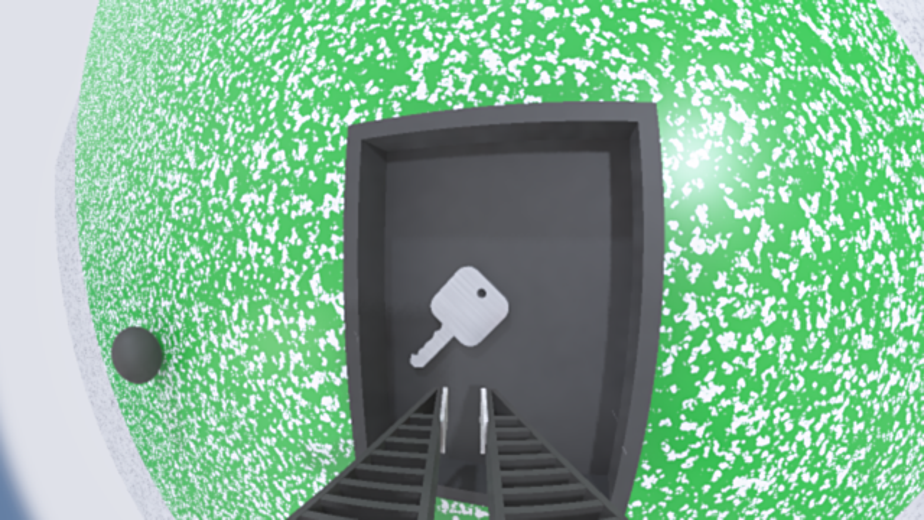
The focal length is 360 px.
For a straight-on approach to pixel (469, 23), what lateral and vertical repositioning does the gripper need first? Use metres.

right: 0.002 m, then up: 0.156 m

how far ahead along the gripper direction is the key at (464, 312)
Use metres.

0.027 m

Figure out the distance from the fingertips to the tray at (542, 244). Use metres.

0.067 m

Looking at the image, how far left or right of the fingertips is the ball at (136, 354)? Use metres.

left: 0.261 m

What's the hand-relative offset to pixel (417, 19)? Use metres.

left: 0.024 m, then up: 0.164 m, then forward: 0.066 m

